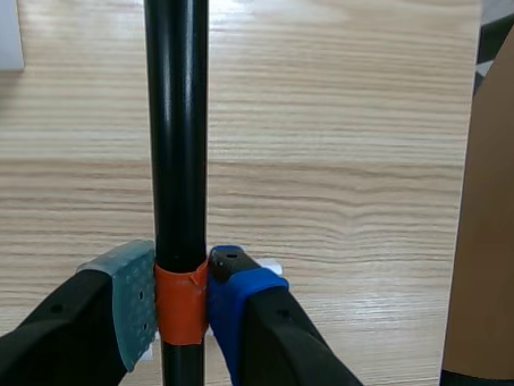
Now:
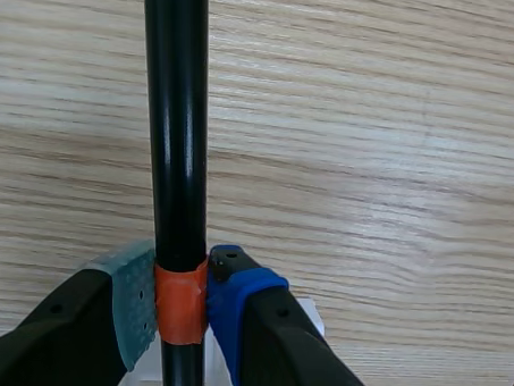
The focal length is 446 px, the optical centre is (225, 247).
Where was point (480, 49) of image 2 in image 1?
[337, 81]
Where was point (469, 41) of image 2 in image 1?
[329, 78]
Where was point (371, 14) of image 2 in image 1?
[269, 70]
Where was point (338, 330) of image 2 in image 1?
[298, 286]
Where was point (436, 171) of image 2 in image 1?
[334, 158]
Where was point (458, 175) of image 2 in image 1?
[349, 159]
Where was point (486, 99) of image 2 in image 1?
[350, 109]
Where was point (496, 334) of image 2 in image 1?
[416, 277]
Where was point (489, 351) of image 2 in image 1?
[417, 293]
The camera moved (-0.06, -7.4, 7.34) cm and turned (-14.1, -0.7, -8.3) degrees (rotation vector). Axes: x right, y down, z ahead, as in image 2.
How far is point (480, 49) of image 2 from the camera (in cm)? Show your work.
In image 1: (337, 81)
Lens distortion: small
Without the rotation = (337, 81) rotated by (14.1, 0.7, 8.3) degrees = (393, -38)
Shift in x = 393 − 480 = -87 px
Pixels from centre = 393 − 225 = 168 px
Depth = (focal length × move right − pixels from centre × move ahead) / shift = (446 × (-0.06) − 168 × 7.34) / (-87) = (-26.76 − 1233.12) / (-87) = -1259.88 / (-87) = 14.5 cm
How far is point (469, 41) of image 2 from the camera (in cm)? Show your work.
In image 1: (329, 78)
Lens distortion: small
Without the rotation = (329, 78) rotated by (14.1, 0.7, 8.3) degrees = (384, -43)
Shift in x = 384 − 469 = -85 px
Pixels from centre = 384 − 225 = 159 px
Depth = (focal length × move right − pixels from centre × move ahead) / shift = (446 × (-0.06) − 159 × 7.34) / (-85) = (-26.76 − 1167.06) / (-85) = -1193.82 / (-85) = 14.0 cm
